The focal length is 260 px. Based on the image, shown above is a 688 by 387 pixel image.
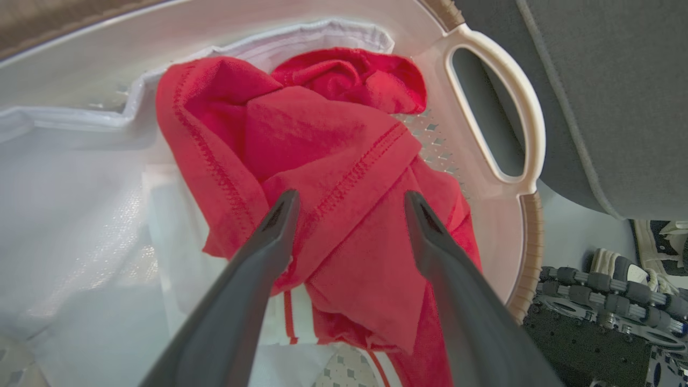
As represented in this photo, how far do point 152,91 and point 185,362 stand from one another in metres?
0.116

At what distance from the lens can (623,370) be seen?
23.6 cm

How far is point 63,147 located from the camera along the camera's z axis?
0.340ft

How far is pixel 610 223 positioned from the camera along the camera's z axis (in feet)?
1.829

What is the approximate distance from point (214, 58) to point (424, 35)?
0.406ft

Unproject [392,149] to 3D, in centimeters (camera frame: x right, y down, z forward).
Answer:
(2.3, -1.7, 12.6)

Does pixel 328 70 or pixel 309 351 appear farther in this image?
pixel 309 351

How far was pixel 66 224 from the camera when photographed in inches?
4.70

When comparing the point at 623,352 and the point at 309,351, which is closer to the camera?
the point at 309,351

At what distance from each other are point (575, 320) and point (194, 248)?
1.366ft

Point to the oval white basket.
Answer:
(516, 123)

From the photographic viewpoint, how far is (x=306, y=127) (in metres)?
0.128

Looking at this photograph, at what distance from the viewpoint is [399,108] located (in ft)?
0.559

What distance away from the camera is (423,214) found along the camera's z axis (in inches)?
3.54

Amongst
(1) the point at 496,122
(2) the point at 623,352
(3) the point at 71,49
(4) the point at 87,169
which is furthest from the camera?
(1) the point at 496,122

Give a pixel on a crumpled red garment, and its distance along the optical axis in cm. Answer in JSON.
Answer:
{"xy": [332, 178], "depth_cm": 11.5}

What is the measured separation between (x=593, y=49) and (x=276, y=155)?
0.982 feet

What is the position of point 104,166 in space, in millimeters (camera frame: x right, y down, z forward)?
(-119, -9, 125)

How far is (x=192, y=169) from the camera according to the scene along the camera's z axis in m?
0.109
